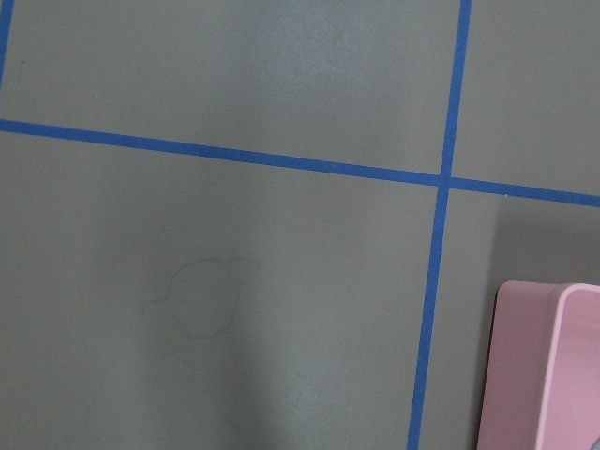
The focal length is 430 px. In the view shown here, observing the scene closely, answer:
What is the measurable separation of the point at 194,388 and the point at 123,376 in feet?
0.204

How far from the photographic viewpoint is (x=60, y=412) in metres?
0.372

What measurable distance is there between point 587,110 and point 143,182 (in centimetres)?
40.1

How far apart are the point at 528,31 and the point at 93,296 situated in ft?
1.479

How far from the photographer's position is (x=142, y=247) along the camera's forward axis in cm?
37.6

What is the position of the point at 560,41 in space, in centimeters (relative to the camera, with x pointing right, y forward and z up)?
(23.4, 39.0, 16.4)

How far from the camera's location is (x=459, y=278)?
38.5cm

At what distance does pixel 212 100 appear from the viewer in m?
0.380

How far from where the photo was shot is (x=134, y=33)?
0.378 meters

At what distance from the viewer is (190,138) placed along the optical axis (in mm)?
379

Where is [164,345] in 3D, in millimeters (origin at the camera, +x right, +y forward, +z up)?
(-118, 375, -105)

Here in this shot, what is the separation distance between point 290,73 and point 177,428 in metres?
0.325

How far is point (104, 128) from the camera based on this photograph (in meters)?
0.377

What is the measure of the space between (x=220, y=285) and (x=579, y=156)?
34.1cm

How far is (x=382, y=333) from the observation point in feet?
1.253

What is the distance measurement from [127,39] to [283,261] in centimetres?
23.7

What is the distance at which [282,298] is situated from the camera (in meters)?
0.379

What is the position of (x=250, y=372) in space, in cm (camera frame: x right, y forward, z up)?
(-4.4, 37.8, -13.0)
